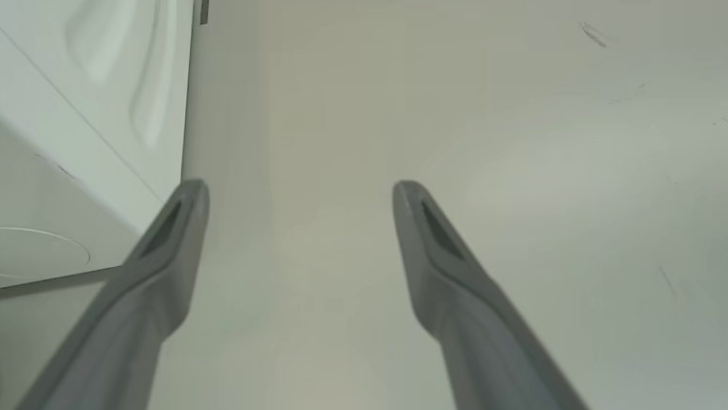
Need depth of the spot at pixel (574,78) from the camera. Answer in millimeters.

Its depth is about 543mm.

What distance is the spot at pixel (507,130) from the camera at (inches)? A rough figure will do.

I'd say 20in.

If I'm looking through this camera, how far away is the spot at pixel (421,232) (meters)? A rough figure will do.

About 0.10m from the camera.

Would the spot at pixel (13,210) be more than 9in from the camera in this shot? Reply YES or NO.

YES

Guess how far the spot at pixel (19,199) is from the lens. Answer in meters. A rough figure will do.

Close to 0.32m.

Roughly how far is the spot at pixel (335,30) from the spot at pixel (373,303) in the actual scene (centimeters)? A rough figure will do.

I'd say 40cm.

